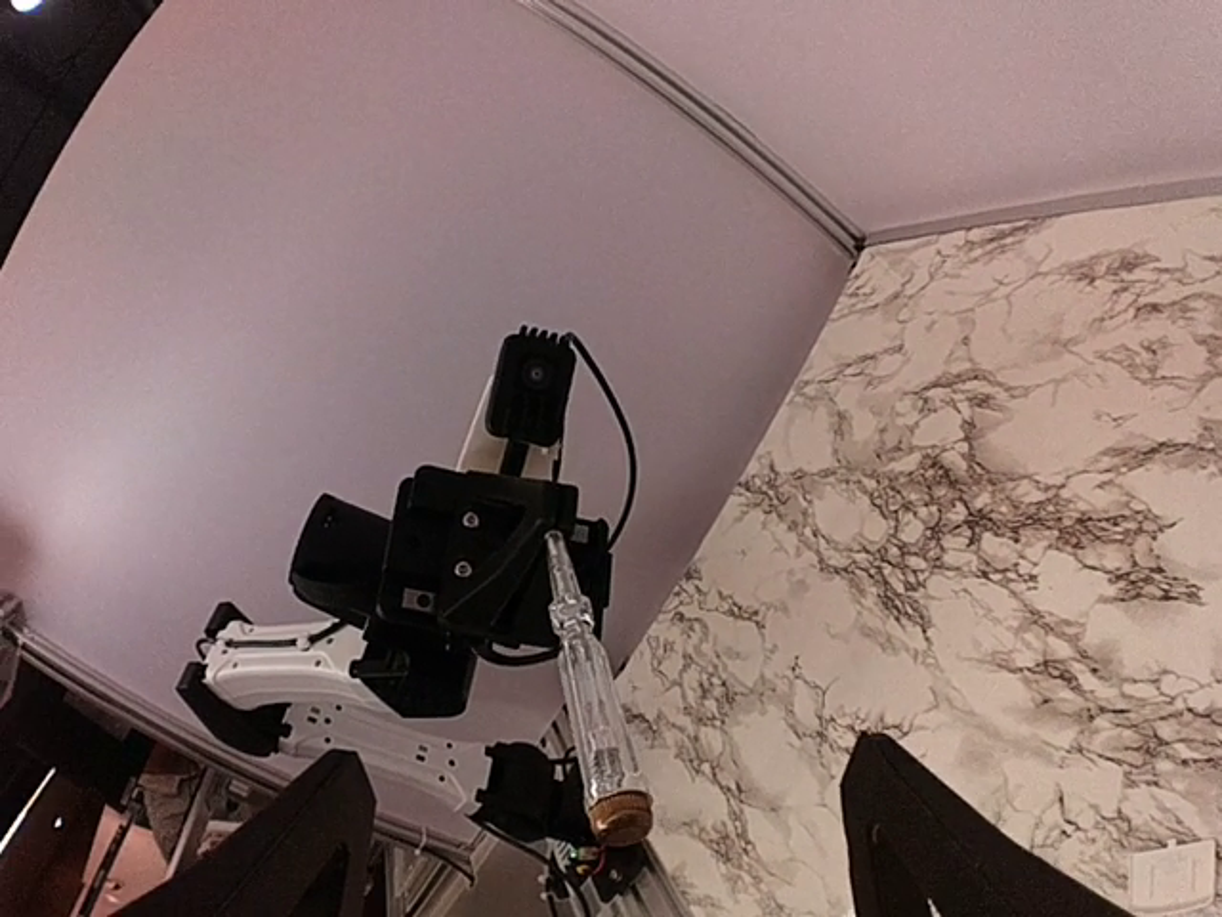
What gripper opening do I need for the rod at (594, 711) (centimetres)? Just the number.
1.3
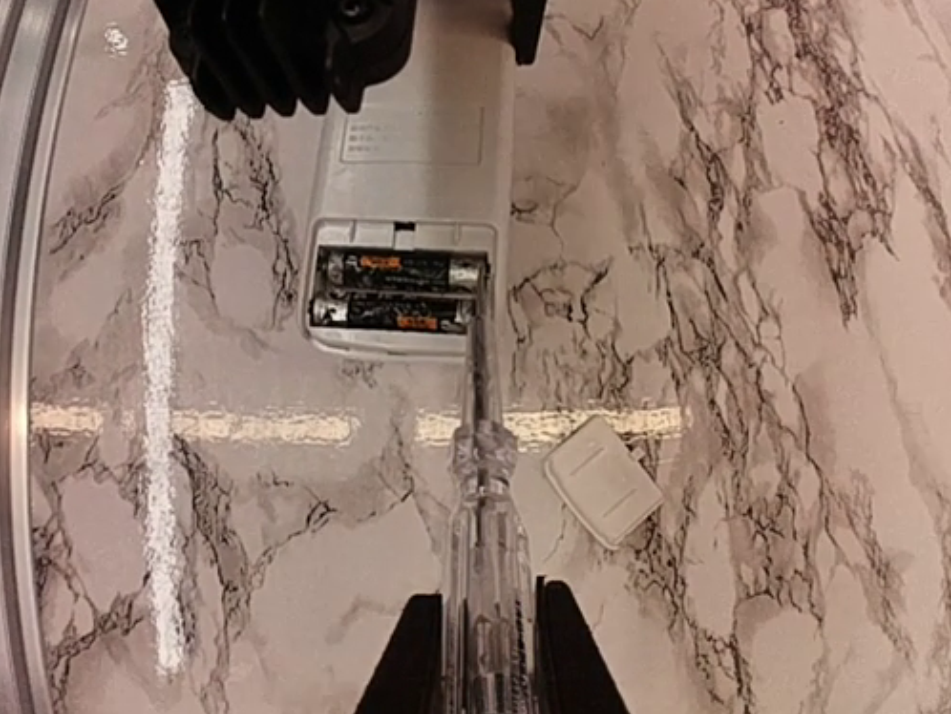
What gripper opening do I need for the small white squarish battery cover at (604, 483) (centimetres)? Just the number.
3.5
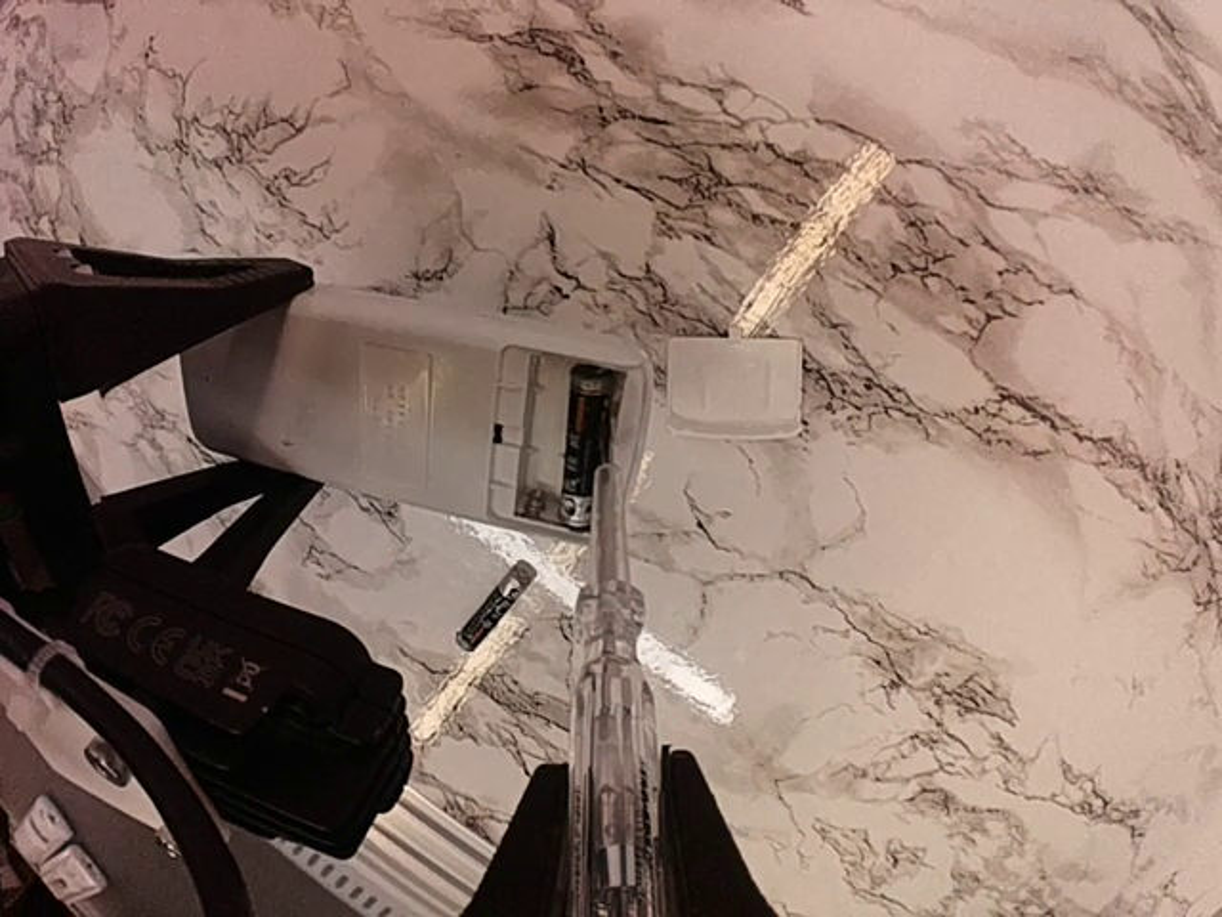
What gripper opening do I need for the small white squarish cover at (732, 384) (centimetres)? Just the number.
4.9
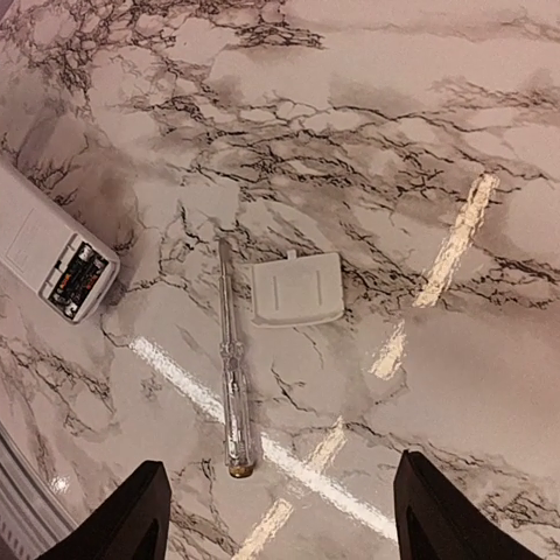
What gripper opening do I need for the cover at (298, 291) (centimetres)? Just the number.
4.9
